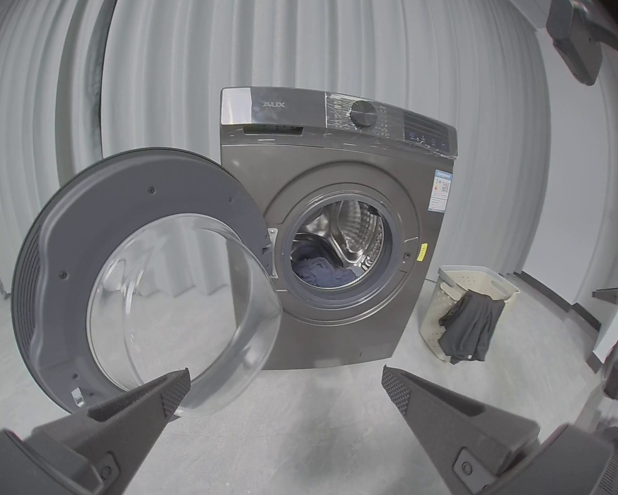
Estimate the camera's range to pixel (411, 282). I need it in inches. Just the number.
24.0

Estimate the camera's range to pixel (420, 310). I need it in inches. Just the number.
43.0

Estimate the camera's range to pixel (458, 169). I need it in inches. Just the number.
45.6

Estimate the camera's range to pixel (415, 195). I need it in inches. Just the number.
19.8

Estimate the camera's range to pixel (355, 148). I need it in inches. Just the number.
16.9

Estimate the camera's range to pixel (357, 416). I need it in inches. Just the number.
20.4

